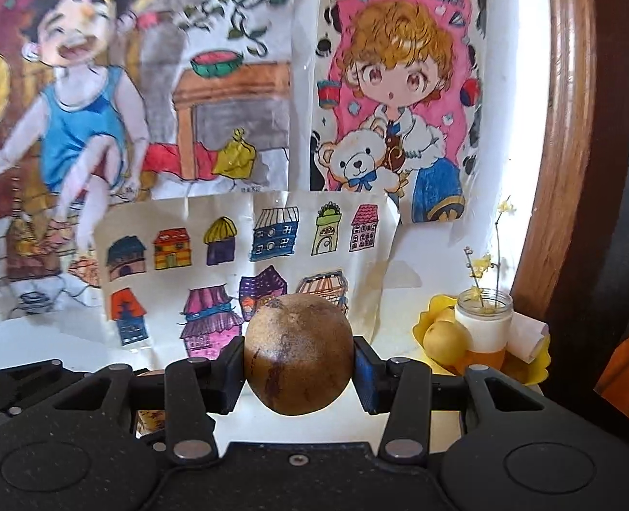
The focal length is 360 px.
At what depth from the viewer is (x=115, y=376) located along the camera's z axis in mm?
80

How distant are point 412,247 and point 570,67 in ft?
1.164

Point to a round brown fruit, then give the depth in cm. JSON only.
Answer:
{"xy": [297, 353], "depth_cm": 11.3}

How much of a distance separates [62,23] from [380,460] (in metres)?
0.390

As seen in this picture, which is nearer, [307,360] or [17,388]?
[307,360]

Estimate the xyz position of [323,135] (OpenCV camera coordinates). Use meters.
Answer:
(0.011, -0.131, 0.382)

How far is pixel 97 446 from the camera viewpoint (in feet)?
0.162

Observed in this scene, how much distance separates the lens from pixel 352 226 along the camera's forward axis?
439 mm

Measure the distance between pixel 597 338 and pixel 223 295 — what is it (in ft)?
2.346

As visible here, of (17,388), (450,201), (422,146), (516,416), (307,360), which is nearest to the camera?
(516,416)

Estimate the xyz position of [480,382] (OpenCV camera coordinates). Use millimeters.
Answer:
(43, 32, 82)

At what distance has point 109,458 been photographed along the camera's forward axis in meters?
0.047

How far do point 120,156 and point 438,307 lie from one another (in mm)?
480

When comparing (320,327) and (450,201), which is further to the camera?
(450,201)

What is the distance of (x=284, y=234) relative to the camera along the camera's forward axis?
1.340 ft

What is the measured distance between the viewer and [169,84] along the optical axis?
29.7 centimetres

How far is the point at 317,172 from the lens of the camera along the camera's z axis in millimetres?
395

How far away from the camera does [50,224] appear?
0.300 metres
